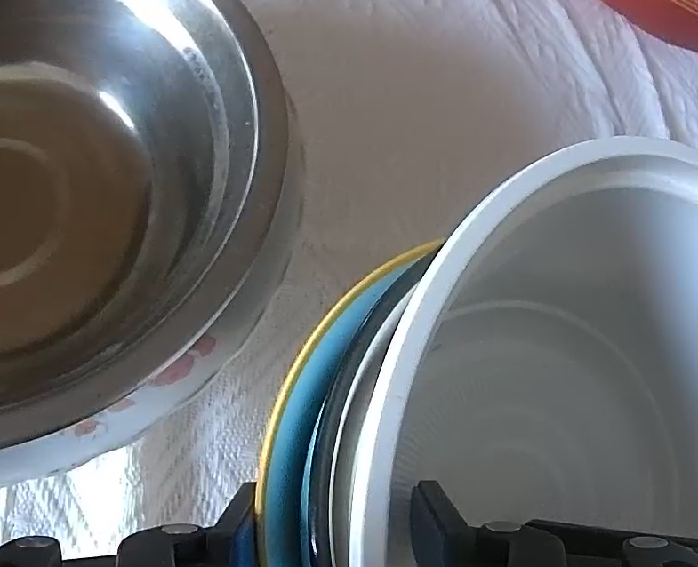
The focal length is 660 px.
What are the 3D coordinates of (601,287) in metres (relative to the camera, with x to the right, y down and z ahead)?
(0.062, 0.000, 0.155)

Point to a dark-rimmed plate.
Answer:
(328, 464)

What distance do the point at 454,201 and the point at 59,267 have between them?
0.151m

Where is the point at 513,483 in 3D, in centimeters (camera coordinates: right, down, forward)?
(4.2, 5.0, 16.0)

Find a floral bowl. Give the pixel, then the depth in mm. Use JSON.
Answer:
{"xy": [159, 411], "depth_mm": 152}

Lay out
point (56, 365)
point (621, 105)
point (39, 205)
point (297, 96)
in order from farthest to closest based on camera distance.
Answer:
point (621, 105)
point (297, 96)
point (39, 205)
point (56, 365)

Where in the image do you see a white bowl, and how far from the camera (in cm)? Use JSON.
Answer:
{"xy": [648, 358], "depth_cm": 16.4}

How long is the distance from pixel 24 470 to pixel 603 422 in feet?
0.480

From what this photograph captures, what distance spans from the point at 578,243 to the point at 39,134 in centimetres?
17.2

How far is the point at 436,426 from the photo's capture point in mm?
152

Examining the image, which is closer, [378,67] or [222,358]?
[222,358]

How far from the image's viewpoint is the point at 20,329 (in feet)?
0.598

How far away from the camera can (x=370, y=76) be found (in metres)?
0.273

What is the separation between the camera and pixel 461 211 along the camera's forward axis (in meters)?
0.262

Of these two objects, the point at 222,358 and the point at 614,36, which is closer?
the point at 222,358

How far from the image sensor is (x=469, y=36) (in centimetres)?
30.4

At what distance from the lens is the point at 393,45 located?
0.284m

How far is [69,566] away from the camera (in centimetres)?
8.5

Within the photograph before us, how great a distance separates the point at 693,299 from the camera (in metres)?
0.150

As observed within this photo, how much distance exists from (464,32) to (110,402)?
0.816 feet
